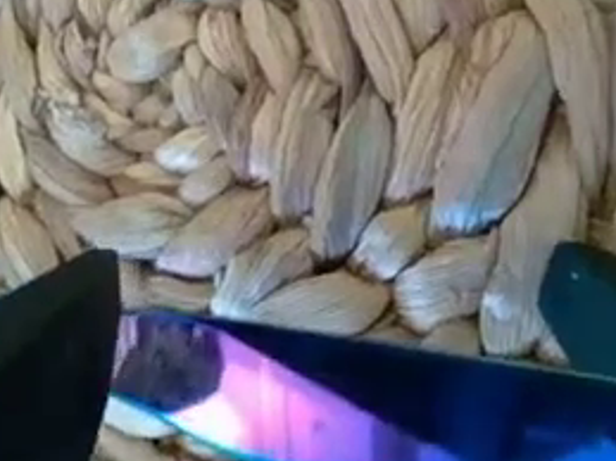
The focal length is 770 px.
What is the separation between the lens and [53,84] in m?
0.151

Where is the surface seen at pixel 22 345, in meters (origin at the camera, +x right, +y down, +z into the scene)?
(-0.028, 0.011, 0.075)

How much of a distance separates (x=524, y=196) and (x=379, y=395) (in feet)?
0.167

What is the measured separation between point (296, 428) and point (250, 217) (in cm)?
6.3

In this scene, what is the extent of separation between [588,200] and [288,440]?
0.187ft

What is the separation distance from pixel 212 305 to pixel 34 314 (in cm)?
5.8

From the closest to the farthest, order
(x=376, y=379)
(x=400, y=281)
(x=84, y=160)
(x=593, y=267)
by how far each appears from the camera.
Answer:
(x=376, y=379) < (x=593, y=267) < (x=400, y=281) < (x=84, y=160)

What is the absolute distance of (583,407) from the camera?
6.6 centimetres

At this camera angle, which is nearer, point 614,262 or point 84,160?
point 614,262

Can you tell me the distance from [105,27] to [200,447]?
8.0cm

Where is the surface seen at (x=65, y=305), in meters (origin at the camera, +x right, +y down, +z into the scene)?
(-0.027, 0.008, 0.086)

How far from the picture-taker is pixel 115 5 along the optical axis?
14.1 cm

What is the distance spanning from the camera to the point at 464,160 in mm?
114

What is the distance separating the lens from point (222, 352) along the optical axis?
0.080 meters

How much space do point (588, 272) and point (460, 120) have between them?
1.12 inches

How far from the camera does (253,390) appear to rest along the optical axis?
7.8 cm

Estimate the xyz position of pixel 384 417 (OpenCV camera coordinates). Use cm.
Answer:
(0.7, 1.6, 7.0)

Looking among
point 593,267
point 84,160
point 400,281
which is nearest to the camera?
point 593,267

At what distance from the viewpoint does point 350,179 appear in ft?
0.403

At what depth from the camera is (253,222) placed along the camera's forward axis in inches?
5.22

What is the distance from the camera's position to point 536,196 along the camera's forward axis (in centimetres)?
11.0

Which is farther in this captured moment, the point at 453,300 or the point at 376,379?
the point at 453,300
